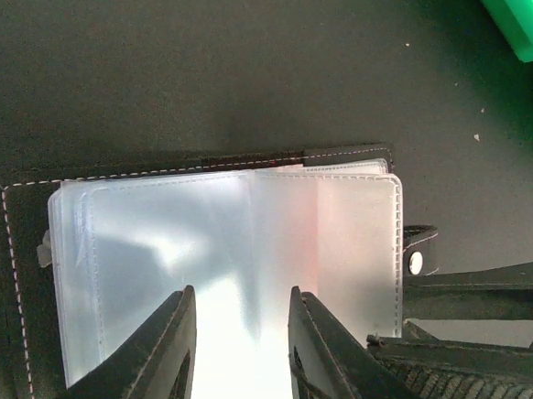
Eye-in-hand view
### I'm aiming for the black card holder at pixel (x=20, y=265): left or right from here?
I'd say left.

